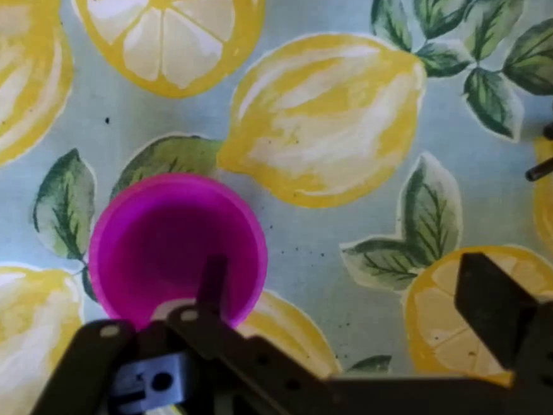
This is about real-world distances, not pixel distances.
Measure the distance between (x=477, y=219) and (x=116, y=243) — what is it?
0.151m

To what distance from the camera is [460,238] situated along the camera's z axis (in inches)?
8.06

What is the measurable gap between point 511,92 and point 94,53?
175 millimetres

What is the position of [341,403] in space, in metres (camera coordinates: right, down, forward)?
(0.011, 0.033, 0.077)

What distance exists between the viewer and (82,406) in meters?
0.084

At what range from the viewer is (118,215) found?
0.150 m

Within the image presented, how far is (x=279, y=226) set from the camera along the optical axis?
0.192 m

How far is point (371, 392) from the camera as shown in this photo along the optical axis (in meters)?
0.091

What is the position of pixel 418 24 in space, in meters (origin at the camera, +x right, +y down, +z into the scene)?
(0.059, -0.077, 0.198)

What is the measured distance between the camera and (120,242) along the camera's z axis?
0.509 ft

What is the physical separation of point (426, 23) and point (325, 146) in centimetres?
6.7

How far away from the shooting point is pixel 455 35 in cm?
20.1

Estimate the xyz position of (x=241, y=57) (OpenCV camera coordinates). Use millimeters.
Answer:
(-14, -60, 187)

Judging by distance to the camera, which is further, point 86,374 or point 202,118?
point 202,118

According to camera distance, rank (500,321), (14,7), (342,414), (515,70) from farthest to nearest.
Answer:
1. (515,70)
2. (14,7)
3. (500,321)
4. (342,414)

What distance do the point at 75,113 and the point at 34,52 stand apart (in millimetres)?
27

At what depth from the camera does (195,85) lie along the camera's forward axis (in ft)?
0.606

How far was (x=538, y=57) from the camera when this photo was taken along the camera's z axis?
0.678ft

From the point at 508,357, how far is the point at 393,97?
111mm

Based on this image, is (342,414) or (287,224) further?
(287,224)

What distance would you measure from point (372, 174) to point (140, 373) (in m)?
0.127

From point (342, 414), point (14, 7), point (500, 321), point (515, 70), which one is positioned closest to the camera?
point (342, 414)

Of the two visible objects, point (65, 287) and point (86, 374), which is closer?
point (86, 374)
